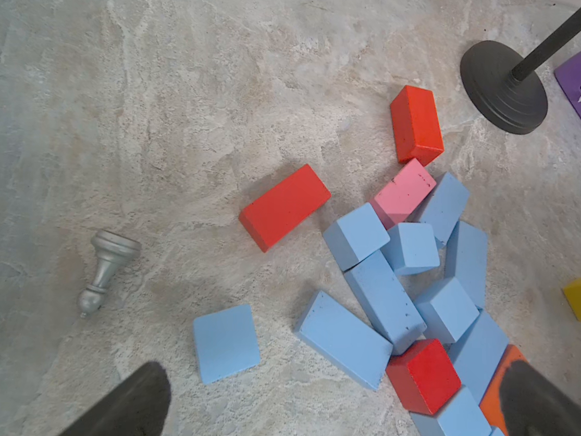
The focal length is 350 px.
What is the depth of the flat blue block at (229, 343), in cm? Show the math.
Real span ≈ 2.9 cm
Opposite edges: (196, 350), (256, 338)
Span in pixels = √((256 - 196)² + (350 - 338)²) = 61 px
Distance = focal length · real span / span in pixels = 350 · 2.9 / 61 = 16.6 cm
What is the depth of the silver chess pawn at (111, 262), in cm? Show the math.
Real span ≈ 3.5 cm
Opposite edges: (102, 304), (118, 235)
Span in pixels = √((118 - 102)² + (304 - 235)²) = 71 px
Distance = focal length · real span / span in pixels = 350 · 3.5 / 71 = 17.3 cm
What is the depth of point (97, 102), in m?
0.226
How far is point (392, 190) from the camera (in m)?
0.269
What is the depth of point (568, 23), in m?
0.323
